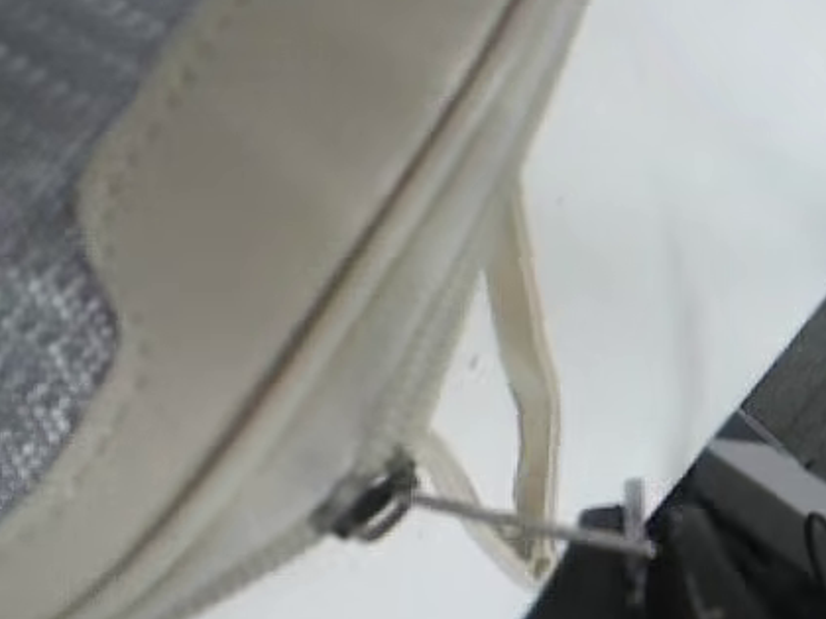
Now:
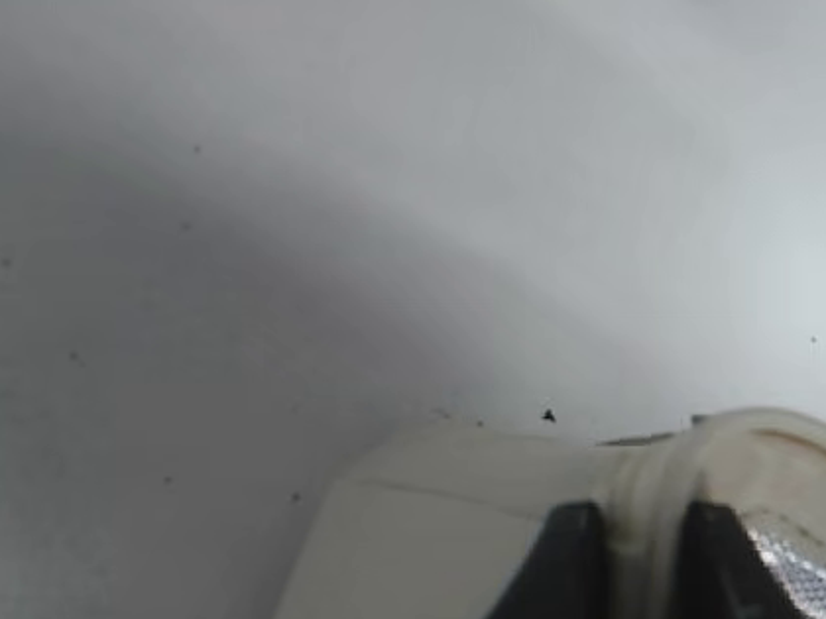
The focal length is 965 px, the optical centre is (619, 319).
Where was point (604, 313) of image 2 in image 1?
out of view
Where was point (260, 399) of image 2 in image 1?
out of view
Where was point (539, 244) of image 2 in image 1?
out of view
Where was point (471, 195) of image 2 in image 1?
out of view
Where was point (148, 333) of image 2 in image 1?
out of view
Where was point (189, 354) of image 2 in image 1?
out of view
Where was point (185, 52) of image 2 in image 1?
out of view
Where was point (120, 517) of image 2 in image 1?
out of view
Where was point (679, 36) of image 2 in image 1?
out of view
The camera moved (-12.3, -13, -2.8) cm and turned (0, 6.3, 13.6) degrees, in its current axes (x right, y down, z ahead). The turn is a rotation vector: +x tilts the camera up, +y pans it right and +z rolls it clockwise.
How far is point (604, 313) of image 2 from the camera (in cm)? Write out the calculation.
Same point in image 1: out of view, so can't triangulate
Depth ≈ 27.9 cm
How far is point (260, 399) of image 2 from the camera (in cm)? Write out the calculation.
Same point in image 1: out of view, so can't triangulate
Depth ≈ 23.9 cm
